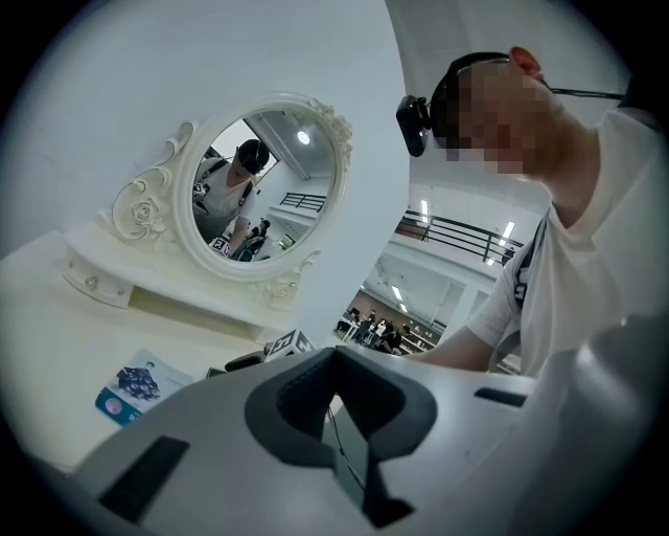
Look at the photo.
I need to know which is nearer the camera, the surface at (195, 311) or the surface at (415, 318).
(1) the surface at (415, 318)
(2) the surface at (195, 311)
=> 2
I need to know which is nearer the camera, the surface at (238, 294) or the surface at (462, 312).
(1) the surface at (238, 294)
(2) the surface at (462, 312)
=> 1
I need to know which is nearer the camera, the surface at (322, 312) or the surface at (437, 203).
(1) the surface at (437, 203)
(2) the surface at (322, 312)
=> 2
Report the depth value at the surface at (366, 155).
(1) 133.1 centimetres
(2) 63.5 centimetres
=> 2
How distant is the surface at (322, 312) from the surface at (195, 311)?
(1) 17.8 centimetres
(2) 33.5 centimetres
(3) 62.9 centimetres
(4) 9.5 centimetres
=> 3
